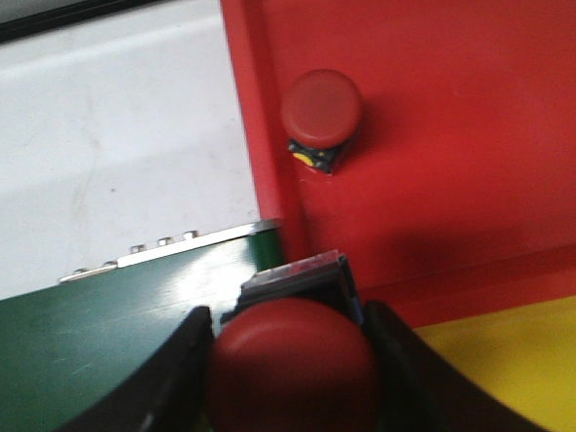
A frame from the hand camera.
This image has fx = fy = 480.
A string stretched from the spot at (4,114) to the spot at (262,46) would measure 7.1 in.
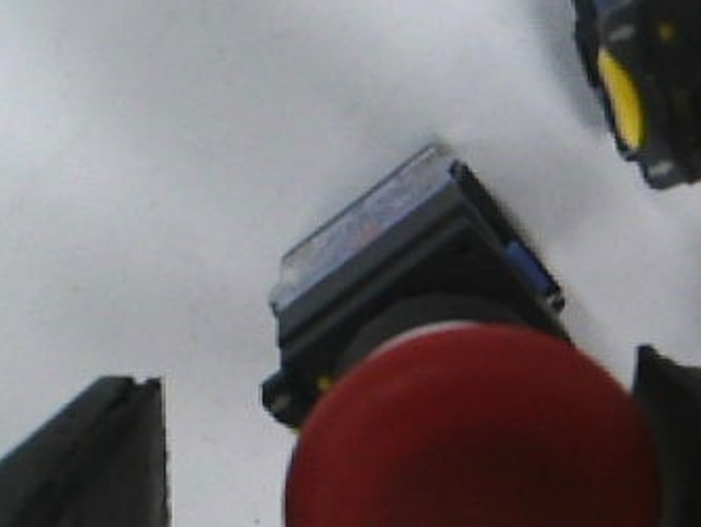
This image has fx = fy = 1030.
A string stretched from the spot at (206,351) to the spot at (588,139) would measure 2.9 in.
